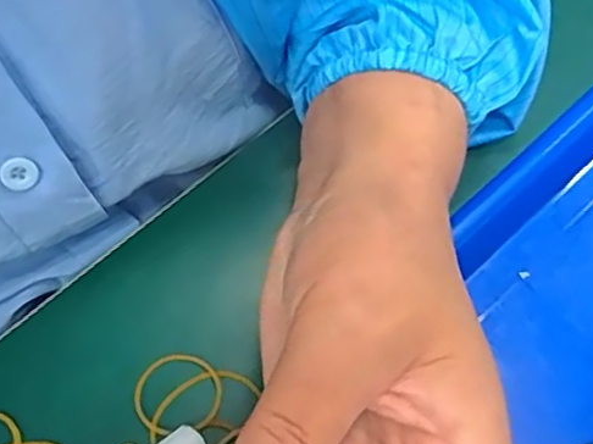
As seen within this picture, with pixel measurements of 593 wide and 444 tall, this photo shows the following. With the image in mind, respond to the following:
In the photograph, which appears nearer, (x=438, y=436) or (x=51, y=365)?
(x=438, y=436)

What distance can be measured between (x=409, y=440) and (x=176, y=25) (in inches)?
5.88

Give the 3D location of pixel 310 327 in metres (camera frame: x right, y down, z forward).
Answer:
(0.003, 0.026, 0.177)

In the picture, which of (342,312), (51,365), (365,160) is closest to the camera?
(342,312)

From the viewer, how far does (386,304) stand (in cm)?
17.9

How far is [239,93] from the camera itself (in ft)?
0.972

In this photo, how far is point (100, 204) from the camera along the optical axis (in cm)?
26.5

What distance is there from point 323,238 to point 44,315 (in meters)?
0.150

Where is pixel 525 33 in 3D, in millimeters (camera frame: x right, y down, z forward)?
(85, -70, 264)

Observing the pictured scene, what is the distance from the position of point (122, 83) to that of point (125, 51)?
11mm

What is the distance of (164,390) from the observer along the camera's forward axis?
0.932 ft

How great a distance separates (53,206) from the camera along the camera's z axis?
25.3 cm

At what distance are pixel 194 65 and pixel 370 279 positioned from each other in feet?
0.378

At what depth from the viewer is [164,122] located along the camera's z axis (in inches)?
10.17

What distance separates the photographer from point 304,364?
0.573 feet

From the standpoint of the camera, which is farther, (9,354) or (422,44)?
(9,354)

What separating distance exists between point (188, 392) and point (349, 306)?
131mm

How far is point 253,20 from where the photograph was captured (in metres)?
0.247

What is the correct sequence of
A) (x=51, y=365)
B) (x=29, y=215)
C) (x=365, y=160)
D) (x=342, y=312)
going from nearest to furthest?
(x=342, y=312)
(x=365, y=160)
(x=29, y=215)
(x=51, y=365)

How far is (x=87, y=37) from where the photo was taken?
21.5 cm

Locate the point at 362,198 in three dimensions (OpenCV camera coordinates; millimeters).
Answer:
(19, -7, 208)

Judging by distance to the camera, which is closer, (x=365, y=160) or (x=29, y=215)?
(x=365, y=160)

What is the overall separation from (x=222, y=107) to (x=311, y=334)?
14.0 centimetres
